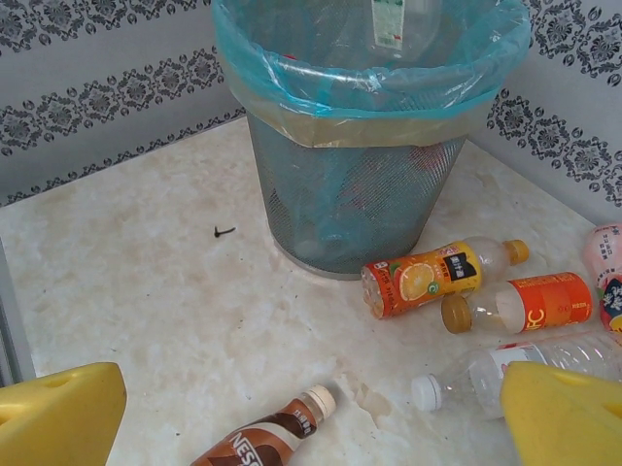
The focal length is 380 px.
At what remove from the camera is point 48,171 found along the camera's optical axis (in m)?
0.618

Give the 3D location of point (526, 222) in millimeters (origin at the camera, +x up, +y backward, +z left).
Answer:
(21, -546, -309)

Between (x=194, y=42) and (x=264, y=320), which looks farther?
(x=194, y=42)

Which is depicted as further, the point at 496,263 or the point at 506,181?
the point at 506,181

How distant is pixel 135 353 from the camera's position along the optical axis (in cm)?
41.8

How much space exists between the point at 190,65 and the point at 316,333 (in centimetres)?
50.4

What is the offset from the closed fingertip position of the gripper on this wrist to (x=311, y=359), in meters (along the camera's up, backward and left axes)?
(-0.099, -0.325, 0.000)

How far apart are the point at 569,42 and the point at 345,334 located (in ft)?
1.519

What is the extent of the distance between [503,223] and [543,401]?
521 mm

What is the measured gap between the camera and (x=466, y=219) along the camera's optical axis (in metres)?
0.548

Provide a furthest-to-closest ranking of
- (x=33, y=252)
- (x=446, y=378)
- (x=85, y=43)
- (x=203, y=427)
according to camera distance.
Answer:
1. (x=85, y=43)
2. (x=33, y=252)
3. (x=446, y=378)
4. (x=203, y=427)

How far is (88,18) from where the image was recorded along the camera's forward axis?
0.521m

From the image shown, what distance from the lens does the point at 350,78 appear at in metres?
0.247

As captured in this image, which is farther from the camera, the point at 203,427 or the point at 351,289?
the point at 351,289

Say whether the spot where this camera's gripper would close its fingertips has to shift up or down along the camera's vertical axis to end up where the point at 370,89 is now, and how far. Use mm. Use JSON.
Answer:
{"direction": "up", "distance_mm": 131}

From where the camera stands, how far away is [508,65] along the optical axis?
0.263 meters

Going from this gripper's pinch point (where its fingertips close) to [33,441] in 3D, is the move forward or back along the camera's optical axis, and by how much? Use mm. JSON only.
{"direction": "back", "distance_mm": 28}

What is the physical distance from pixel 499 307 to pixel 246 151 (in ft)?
1.442

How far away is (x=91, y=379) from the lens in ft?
0.267

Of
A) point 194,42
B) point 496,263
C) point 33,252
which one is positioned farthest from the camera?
point 194,42

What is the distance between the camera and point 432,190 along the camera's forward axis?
1.240 ft

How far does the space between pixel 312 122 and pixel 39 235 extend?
1.493 ft

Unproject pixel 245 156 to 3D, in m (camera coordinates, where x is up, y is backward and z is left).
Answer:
(0.132, -0.627, 0.108)

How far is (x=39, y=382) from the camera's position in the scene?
0.258ft

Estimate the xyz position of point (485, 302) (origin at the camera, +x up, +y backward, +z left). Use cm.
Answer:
(-7.2, -42.1, -19.3)

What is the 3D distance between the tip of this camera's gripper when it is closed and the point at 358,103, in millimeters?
210

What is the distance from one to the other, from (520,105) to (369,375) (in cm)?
45.6
